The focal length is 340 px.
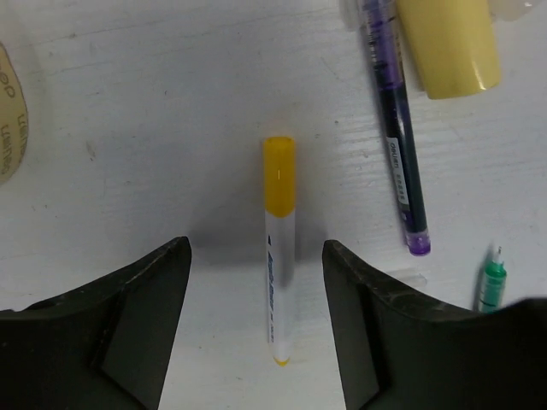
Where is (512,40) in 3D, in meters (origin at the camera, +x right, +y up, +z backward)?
(0.086, 0.059, -0.116)

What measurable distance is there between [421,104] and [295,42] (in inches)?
2.09

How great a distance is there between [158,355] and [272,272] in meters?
0.061

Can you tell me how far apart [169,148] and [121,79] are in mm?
30

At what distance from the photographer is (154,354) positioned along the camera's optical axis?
0.107m

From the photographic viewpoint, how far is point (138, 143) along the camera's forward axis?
0.133 meters

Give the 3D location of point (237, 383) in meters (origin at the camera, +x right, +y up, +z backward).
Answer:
(-0.018, -0.106, -0.202)

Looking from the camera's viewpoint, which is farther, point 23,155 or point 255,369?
point 255,369

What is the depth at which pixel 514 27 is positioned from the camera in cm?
11.5

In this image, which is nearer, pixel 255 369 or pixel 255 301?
pixel 255 301

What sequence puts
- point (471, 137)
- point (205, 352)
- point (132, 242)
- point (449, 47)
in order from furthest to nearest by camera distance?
point (205, 352)
point (132, 242)
point (471, 137)
point (449, 47)

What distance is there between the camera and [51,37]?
11.6 centimetres

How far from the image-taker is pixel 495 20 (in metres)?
0.113

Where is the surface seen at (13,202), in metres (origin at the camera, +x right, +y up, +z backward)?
(-0.111, 0.002, -0.146)

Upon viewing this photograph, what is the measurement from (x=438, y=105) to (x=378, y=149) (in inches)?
1.05

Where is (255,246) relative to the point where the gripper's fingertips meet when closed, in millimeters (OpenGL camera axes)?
(0, -1, -6)

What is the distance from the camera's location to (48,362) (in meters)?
0.058

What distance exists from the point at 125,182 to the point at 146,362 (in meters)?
0.075

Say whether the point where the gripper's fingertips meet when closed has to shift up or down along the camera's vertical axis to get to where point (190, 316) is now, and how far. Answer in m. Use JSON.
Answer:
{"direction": "down", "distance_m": 0.040}

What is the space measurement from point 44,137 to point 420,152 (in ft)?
0.496

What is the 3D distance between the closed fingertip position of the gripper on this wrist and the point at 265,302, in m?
0.039

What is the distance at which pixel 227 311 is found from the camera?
0.175 m

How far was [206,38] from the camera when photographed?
0.381 ft

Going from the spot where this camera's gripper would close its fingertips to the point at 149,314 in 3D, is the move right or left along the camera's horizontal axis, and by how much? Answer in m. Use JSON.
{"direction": "left", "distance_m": 0.031}

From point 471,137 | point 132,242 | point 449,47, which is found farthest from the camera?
point 132,242

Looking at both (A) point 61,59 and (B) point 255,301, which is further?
(B) point 255,301

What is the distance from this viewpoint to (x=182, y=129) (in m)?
0.131
